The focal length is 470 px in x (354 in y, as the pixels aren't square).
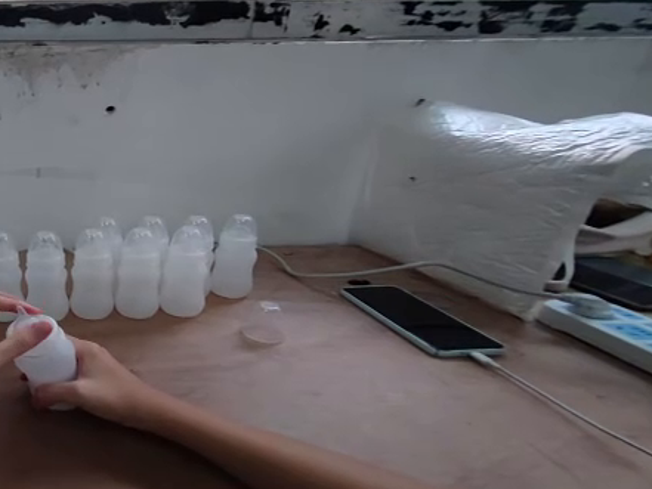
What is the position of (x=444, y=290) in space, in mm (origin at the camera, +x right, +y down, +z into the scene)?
(132, 78, 805)

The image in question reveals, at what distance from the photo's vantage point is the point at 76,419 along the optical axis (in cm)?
34.9

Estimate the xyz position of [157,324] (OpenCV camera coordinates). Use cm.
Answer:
(-16.7, 12.5, 53.7)

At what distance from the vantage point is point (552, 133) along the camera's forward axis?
0.72m

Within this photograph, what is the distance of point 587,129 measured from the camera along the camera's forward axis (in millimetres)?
714

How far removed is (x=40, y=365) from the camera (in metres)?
0.33

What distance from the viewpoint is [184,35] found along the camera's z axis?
0.66 m

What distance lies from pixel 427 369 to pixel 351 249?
37.7cm

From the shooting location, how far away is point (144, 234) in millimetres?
506

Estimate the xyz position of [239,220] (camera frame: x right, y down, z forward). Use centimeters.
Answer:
(-8.8, -3.6, 61.0)

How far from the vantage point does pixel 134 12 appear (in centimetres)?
60.8

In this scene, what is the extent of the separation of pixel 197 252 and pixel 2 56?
1.424 ft

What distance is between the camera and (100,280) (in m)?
0.49

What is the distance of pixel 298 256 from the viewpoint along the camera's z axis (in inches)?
33.28

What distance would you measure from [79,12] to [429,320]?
28.87 inches

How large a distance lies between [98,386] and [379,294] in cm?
53.6
